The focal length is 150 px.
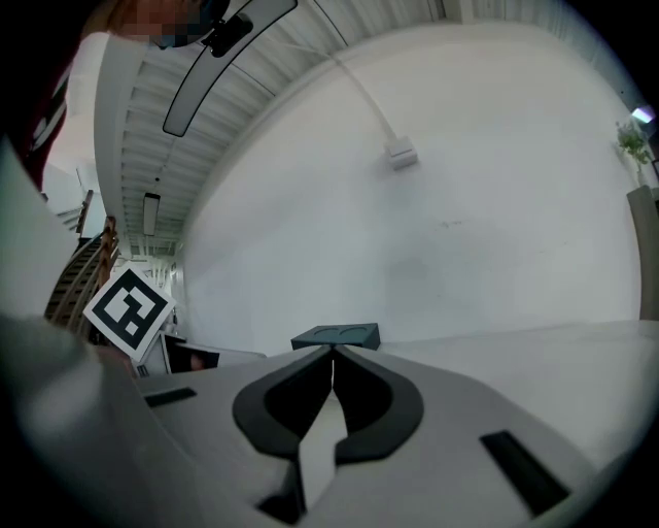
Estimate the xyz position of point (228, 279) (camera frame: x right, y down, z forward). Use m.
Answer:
(-0.726, 0.104, 0.973)

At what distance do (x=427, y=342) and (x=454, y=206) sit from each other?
396 millimetres

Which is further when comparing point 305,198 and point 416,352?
point 305,198

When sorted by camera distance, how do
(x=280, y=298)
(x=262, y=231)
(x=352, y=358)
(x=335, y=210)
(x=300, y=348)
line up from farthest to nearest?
(x=262, y=231) > (x=280, y=298) > (x=335, y=210) > (x=300, y=348) > (x=352, y=358)

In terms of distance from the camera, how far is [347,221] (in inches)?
20.81

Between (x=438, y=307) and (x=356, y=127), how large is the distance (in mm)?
722

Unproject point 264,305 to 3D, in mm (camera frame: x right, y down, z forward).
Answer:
(-349, 210, 754)

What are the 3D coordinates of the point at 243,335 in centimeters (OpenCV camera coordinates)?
(-56.8, 45.4, 87.6)

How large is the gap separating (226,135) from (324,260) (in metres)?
1.739

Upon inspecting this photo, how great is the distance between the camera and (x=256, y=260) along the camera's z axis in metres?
0.788

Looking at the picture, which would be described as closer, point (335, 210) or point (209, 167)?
point (335, 210)

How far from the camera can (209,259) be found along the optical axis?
1184mm

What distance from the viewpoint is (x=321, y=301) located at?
576 mm

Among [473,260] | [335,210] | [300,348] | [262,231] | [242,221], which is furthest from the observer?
[242,221]

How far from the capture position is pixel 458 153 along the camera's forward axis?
338 millimetres

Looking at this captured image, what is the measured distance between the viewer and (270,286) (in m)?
0.728

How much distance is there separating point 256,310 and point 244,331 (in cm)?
23.2

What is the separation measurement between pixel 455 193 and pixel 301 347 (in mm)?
649

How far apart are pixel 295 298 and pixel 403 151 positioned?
670 mm

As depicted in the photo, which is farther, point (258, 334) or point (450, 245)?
point (258, 334)

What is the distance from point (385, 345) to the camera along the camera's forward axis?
43.4cm

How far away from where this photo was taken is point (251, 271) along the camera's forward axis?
0.812 meters

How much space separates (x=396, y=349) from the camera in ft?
1.305
